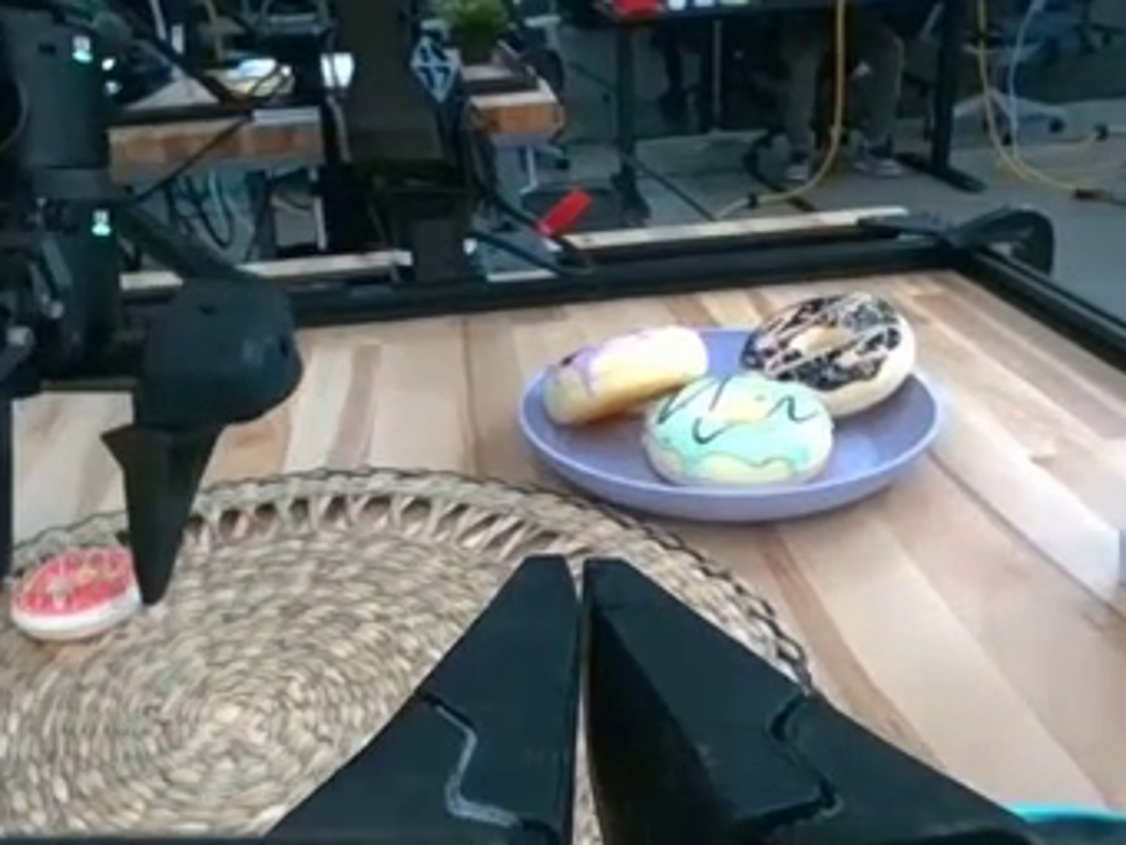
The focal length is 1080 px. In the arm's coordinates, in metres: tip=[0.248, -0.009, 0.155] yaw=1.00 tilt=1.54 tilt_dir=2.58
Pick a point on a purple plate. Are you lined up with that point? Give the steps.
Purple plate: at (597, 452)
Where the gripper would land if it went straight down: below the image
Gap right in the image ≈ 0.020 m
Gap up in the image ≈ 0.378 m
Image right, in the arm's axes = (cos(yaw), sin(yaw)) = (cos(1.00), sin(1.00)) = (0.540, 0.841)
Image up, in the arm's axes = (-sin(yaw), cos(yaw)) = (-0.841, 0.540)
Move = gap right × image right + gap up × image up = 0.020 × (0.540, 0.841) + 0.378 × (-0.841, 0.540) = (-0.307, 0.221) m
Target = tip + move = (0.248, -0.009) + (-0.307, 0.221) = (-0.059, 0.212) m
Length of the move = √((-0.307)² + 0.221²) = 0.378 m
Lined up (within 0.02 m)? 0.378 ≥ 0.02, so no
